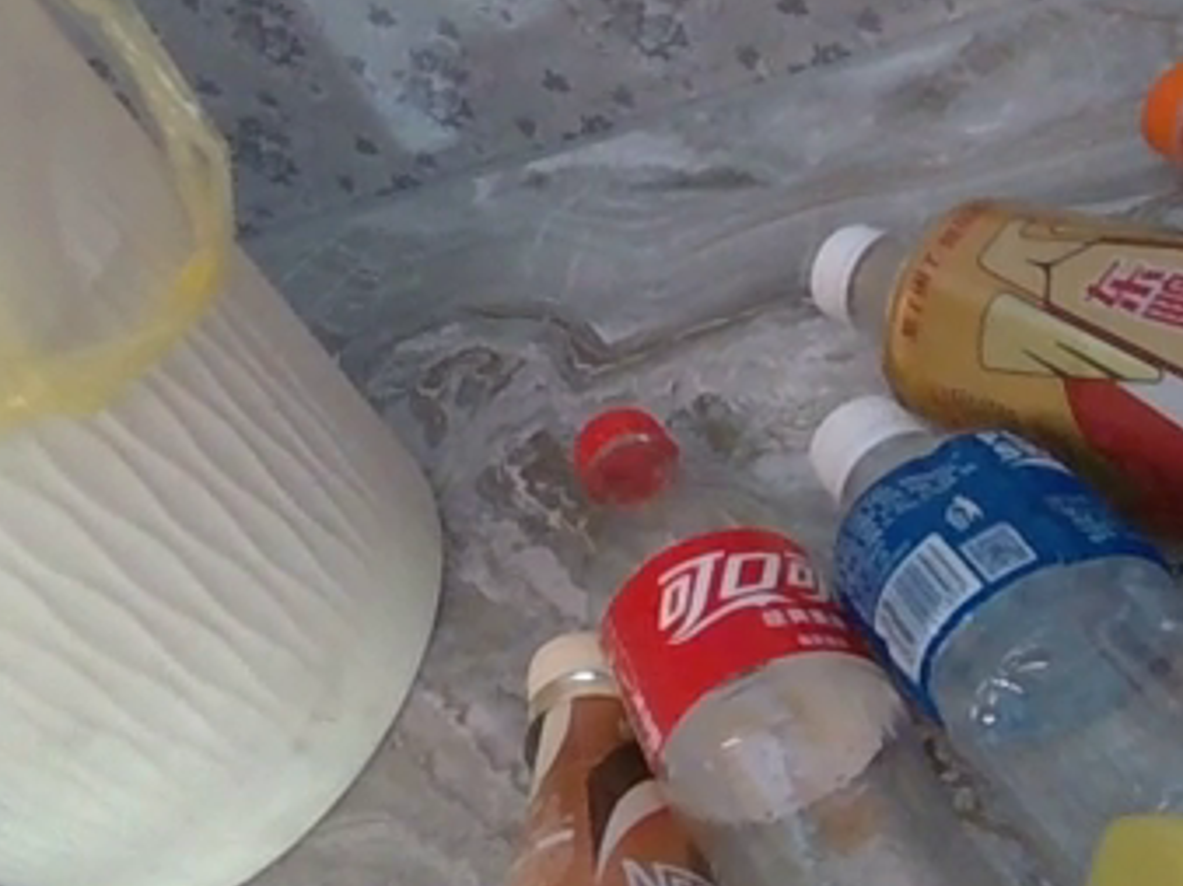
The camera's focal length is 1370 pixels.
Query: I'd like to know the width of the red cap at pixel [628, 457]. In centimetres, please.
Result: Roughly 3 cm.
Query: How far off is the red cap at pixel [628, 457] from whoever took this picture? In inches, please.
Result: It's 17 in away.
